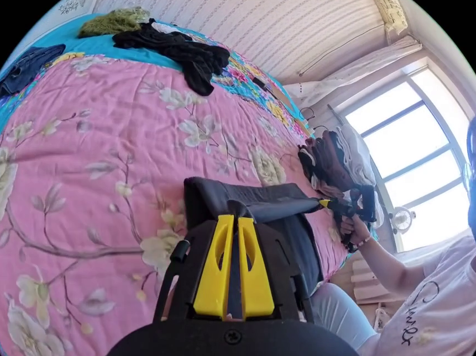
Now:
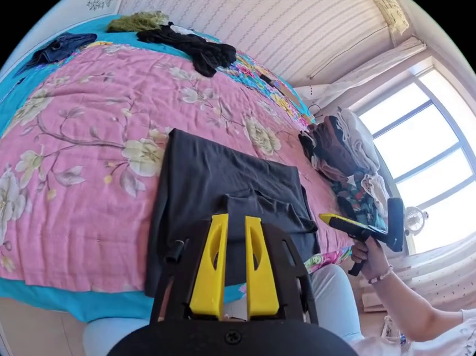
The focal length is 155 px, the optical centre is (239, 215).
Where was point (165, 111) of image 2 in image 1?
[170, 172]
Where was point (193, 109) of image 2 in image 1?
[199, 155]
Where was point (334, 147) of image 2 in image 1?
[335, 170]
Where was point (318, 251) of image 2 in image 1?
[322, 278]
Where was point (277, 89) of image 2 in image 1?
[270, 93]
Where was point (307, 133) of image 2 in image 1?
[305, 148]
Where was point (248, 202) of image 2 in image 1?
hidden
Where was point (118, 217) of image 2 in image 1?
hidden
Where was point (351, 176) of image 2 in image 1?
[347, 191]
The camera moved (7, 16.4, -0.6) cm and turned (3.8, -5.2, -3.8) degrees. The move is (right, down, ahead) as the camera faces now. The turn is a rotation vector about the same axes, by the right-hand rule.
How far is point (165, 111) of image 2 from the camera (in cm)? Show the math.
Match in image 1: (170, 172)
Lens distortion: too large to triangulate
Depth by eye: about 27.7 cm
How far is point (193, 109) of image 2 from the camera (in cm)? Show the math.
Match in image 1: (199, 155)
Lens distortion: too large to triangulate
Depth by eye: about 33.9 cm
